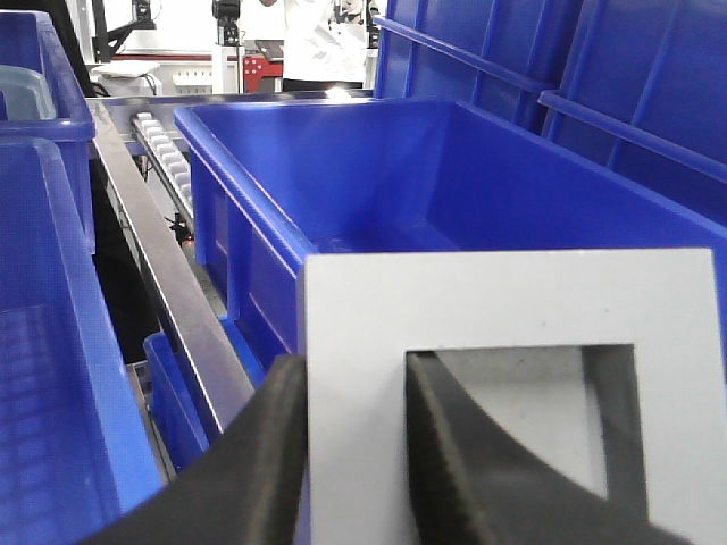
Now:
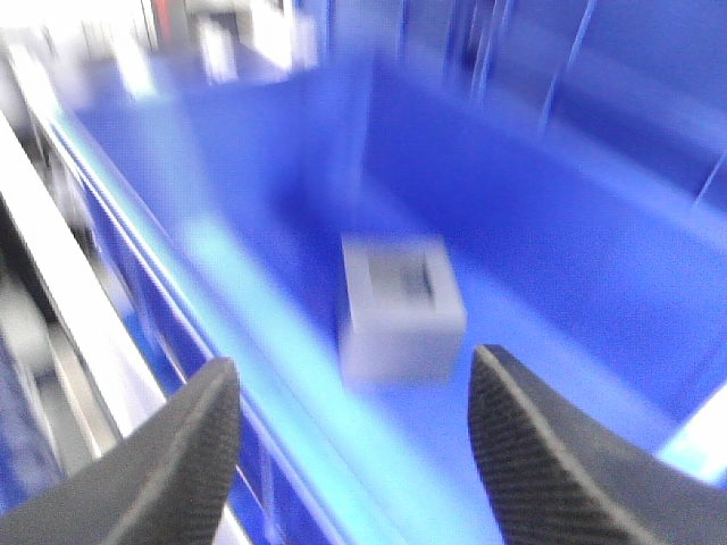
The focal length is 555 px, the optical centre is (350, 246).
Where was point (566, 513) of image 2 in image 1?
on the gripper
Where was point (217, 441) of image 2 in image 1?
on the gripper
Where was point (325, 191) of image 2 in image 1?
[392, 221]
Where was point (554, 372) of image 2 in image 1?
hidden
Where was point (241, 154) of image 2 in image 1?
[324, 173]
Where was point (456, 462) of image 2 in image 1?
hidden
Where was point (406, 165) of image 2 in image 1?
[472, 203]
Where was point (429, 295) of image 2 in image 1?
hidden
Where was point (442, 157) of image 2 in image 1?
[508, 195]
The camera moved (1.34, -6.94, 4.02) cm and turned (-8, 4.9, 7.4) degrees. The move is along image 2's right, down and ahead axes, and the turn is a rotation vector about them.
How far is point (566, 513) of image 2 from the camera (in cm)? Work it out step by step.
Same point in image 1: it moves with the camera, so can't triangulate
Estimated depth ≈ 7.3 cm
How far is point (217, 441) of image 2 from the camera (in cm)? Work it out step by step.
Same point in image 1: it moves with the camera, so can't triangulate
Estimated depth ≈ 9.8 cm
